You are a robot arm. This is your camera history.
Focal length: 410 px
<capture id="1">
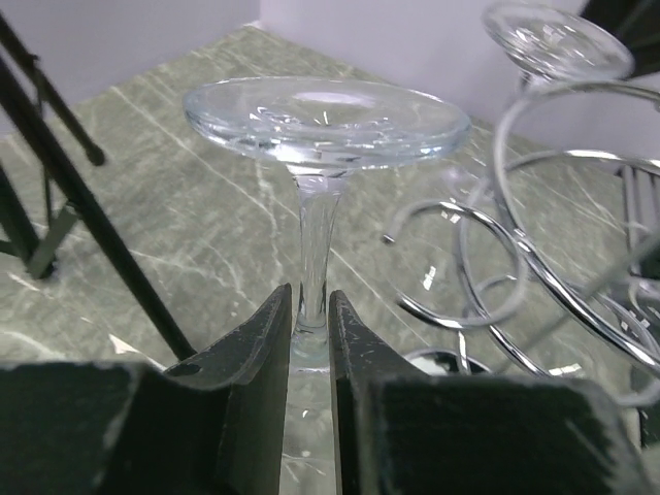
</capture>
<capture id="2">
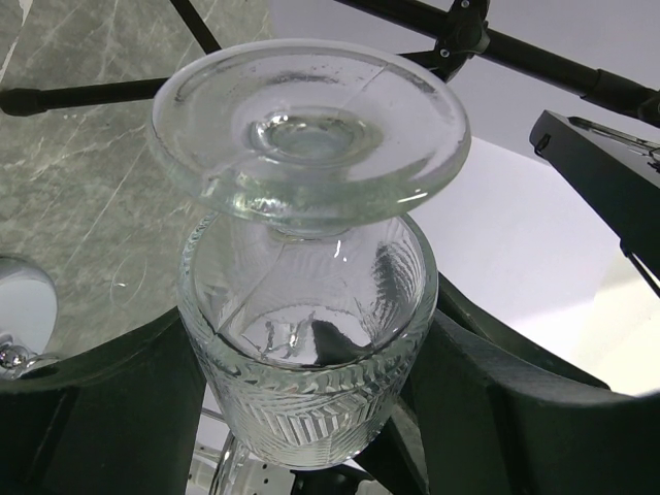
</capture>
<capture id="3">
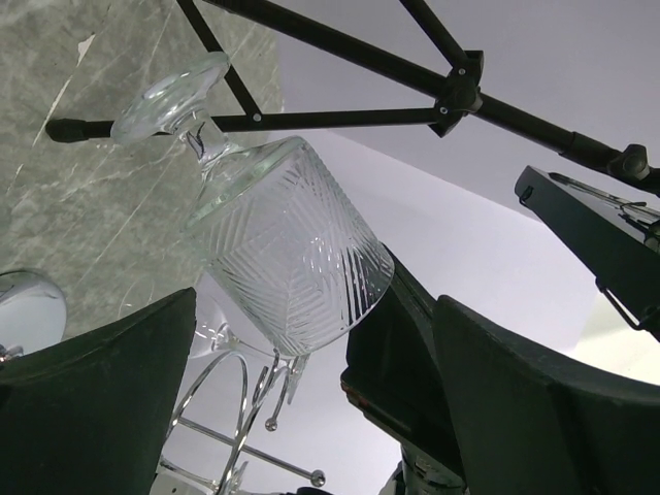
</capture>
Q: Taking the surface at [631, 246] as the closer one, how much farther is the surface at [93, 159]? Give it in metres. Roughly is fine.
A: 0.09 m more distance.
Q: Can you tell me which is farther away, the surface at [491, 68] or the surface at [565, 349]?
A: It's the surface at [565, 349].
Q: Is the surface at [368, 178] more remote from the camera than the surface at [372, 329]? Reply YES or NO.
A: YES.
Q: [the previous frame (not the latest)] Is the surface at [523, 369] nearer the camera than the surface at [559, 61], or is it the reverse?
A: The surface at [523, 369] is closer.
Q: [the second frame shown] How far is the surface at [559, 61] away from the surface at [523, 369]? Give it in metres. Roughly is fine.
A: The distance is about 0.28 m.
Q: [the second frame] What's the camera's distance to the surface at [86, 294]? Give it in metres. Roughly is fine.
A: The depth is 0.47 m.
